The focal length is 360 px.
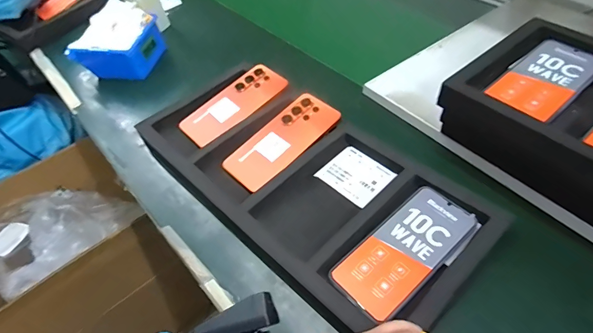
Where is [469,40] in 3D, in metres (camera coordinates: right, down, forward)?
(0.308, -0.223, 0.645)

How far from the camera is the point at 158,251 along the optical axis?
2.840ft

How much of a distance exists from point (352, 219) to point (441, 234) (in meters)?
0.101

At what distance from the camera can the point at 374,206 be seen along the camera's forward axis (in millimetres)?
425

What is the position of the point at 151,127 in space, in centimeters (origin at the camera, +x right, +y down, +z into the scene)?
(-21.9, -5.8, 55.8)

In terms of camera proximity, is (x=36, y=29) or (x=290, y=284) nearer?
(x=290, y=284)

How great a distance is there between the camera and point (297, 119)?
52.7 cm

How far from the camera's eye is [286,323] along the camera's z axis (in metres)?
0.377

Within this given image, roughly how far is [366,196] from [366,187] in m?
0.015

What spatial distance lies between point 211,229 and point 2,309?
0.500 metres

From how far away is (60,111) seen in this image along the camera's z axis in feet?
3.274

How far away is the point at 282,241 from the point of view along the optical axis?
1.360ft

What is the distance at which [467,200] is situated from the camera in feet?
1.375

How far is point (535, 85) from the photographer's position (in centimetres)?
42.3

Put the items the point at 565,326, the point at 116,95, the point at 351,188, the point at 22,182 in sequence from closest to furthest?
the point at 565,326, the point at 351,188, the point at 116,95, the point at 22,182

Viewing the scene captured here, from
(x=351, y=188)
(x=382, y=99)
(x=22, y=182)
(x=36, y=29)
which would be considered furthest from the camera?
(x=22, y=182)

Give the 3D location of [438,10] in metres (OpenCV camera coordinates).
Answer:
(0.347, -0.379, 0.892)

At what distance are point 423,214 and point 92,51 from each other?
2.015 feet

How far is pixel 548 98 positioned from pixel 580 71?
77 mm

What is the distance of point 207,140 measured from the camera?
53.0 centimetres

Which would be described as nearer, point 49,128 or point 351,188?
point 351,188

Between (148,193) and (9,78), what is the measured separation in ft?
2.213

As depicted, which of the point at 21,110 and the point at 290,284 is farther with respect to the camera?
the point at 21,110
